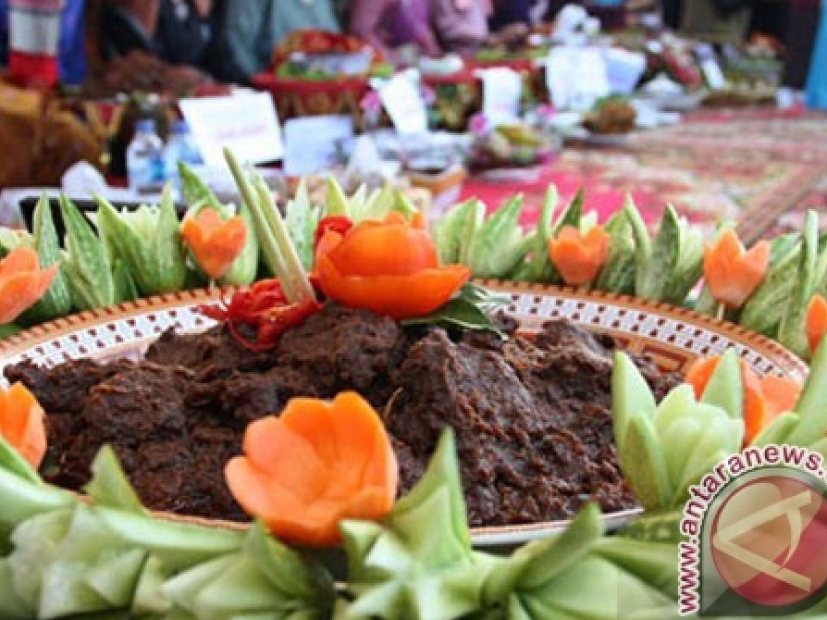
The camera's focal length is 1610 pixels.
**Question:** Guess how far the plastic water bottle seen at (145, 158) is from the lens. I need it in meters. Format: JSON
**Answer:** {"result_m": 3.56}

